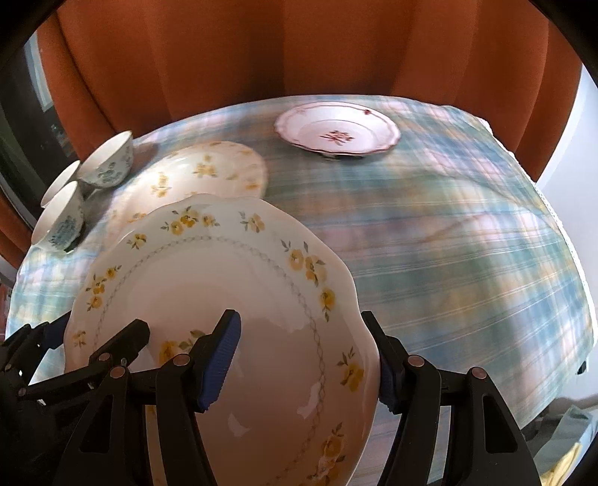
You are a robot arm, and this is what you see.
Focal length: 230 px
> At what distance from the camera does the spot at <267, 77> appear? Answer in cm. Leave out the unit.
35.9
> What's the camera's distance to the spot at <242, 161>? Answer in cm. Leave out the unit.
23.9
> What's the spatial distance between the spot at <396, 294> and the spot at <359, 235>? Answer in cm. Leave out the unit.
6.7
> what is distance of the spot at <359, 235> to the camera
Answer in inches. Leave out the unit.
8.5
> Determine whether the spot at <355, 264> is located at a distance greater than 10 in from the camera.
no
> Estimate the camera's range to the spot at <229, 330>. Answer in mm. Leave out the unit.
98
